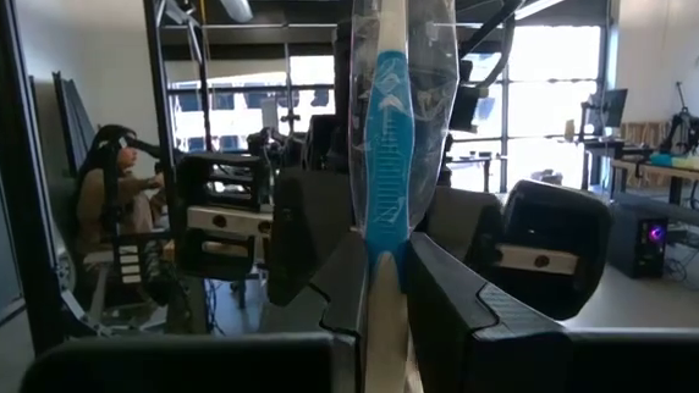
- Tell me the distance from the viewpoint to the blue wrapped toothbrush at pixel <387, 154>. Measure in feet. Tell me briefly.
- Maybe 0.3 feet.
- Tell me the distance from the viewpoint to pixel <637, 116>. Measure in feet. Tell me briefly.
- Maybe 12.2 feet.
- Tell me the distance from the viewpoint to pixel <307, 53>. Measure in feet. Tell me briefly.
- Maybe 13.0 feet.
- Tell me the distance from the viewpoint to pixel <249, 55>. Measure in feet. Tell me briefly.
- Maybe 12.7 feet.
- Tell me the distance from the viewpoint to pixel <82, 0>. Measure in feet. Tell me briefly.
- Maybe 11.3 feet.
